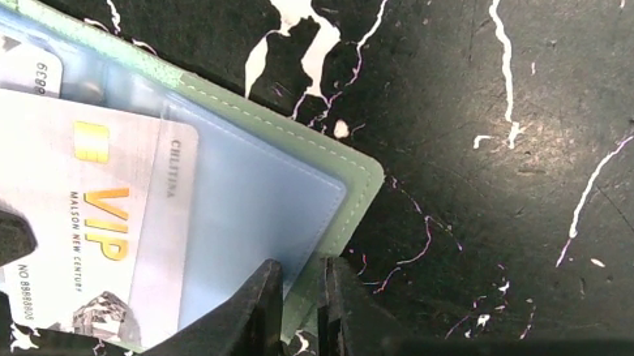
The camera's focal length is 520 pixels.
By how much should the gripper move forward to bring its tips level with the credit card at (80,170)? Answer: 1.5 cm
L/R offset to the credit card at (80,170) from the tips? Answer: left: 5.9 cm
